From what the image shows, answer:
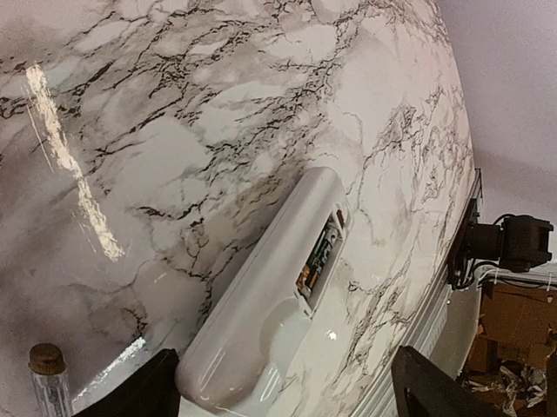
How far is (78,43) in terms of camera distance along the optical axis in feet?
0.26

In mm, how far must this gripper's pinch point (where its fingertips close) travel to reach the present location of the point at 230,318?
26

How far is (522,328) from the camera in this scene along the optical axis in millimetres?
1755

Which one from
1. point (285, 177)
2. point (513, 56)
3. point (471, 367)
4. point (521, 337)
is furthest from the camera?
point (471, 367)

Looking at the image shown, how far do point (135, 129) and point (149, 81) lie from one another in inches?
0.84

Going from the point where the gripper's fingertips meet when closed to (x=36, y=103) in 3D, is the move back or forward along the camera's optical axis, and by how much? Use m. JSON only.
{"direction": "back", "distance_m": 0.020}

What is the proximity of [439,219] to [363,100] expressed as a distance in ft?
0.71

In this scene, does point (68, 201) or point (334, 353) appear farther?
point (334, 353)

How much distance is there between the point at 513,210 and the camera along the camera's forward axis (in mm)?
549

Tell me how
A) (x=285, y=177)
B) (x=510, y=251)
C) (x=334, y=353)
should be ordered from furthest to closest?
1. (x=510, y=251)
2. (x=334, y=353)
3. (x=285, y=177)

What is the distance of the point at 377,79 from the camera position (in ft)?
0.73

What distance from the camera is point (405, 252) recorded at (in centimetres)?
27.0

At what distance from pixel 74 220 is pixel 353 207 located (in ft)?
0.55

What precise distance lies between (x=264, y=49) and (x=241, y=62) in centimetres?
1.9

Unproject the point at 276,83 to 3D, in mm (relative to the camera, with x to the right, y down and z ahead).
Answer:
(-4, -70, 148)

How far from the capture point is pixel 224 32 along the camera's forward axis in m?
0.12

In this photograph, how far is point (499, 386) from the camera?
208.8cm

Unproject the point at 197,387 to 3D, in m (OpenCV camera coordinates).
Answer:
(-0.028, 0.056, 0.080)

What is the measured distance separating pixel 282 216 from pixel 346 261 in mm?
88

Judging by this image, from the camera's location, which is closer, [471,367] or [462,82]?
[462,82]

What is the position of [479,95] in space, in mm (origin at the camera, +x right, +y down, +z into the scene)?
(396, -239, 470)

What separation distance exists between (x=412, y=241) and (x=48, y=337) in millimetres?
301

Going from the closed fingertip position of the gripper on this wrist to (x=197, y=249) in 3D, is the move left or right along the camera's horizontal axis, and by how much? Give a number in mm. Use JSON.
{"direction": "left", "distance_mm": 38}

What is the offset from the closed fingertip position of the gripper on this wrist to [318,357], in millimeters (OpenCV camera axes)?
(23, 46, 93)

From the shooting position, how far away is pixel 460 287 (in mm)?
418

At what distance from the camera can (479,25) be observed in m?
0.40

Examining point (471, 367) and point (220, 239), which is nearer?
point (220, 239)
